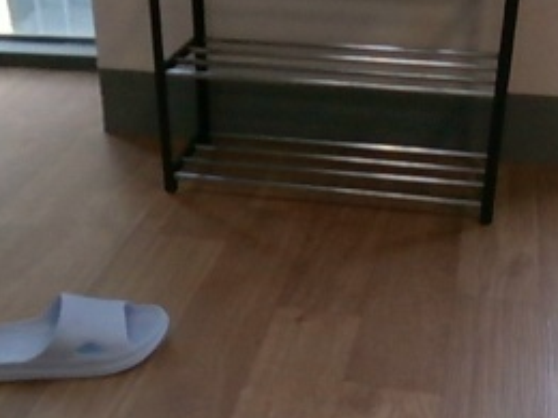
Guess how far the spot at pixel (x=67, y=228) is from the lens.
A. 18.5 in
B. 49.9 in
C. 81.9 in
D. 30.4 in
B. 49.9 in

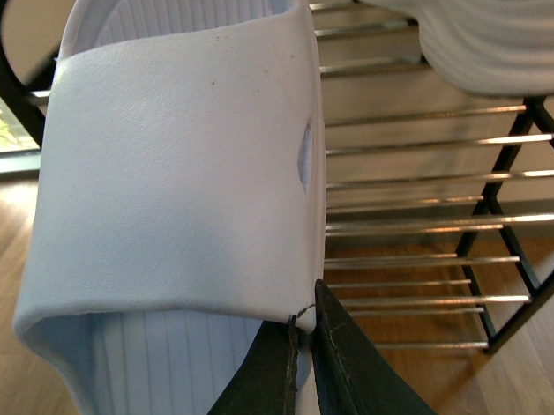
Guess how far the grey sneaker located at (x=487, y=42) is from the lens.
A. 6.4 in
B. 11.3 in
A. 6.4 in

